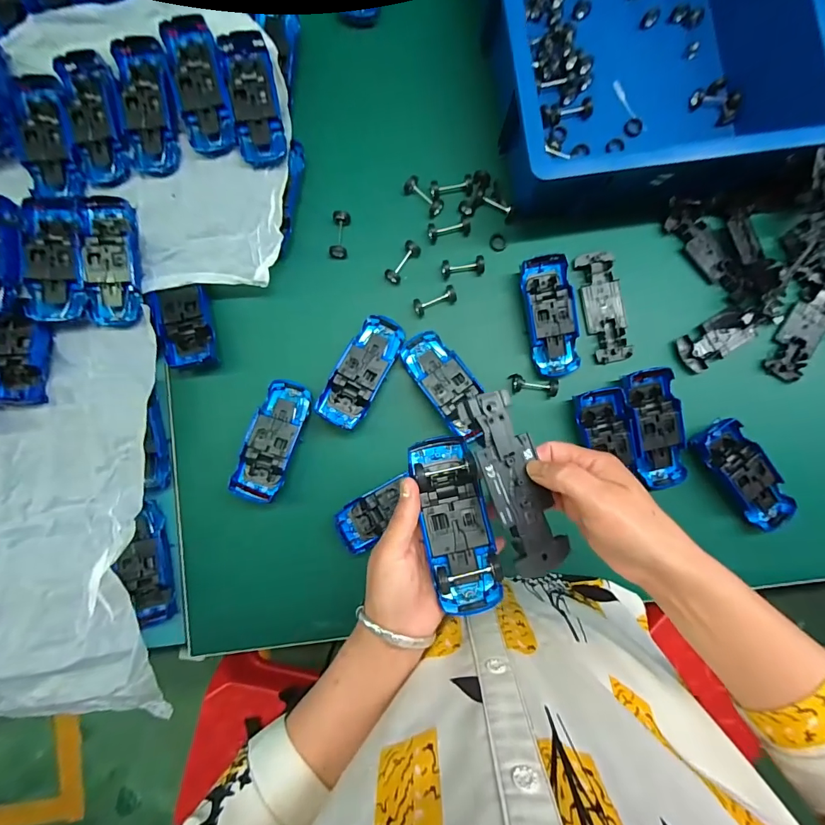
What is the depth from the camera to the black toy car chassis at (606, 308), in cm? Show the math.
Edge pixels: (591, 253), (615, 362)
Physical size parallel to the image plane ≈ 12.7 cm
Apparent size = √((615 - 591)² + (362 - 253)²) = 112 px
Focal length ≈ 430 px
Depth = focal length · physical size / apparent size = 430 · 12.7 / 112 = 48.8 cm
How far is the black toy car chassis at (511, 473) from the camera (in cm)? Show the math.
Edge pixels: (480, 393), (549, 572)
Physical size parallel to the image plane ≈ 13.4 cm
Apparent size = √((549 - 480)² + (572 - 393)²) = 192 px
Depth = focal length · physical size / apparent size = 430 · 13.4 / 192 = 30.0 cm
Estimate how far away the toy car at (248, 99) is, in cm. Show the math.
Edge pixels: (239, 31), (268, 168)
Physical size parallel to the image plane ≈ 15.0 cm
Apparent size = √((268 - 239)² + (168 - 31)²) = 140 px
Depth = focal length · physical size / apparent size = 430 · 15.0 / 140 = 46.1 cm
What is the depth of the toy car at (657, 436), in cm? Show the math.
Edge pixels: (646, 370), (667, 488)
Physical size parallel to the image plane ≈ 13.0 cm
Apparent size = √((667 - 646)² + (488 - 370)²) = 120 px
Depth = focal length · physical size / apparent size = 430 · 13.0 / 120 = 46.6 cm
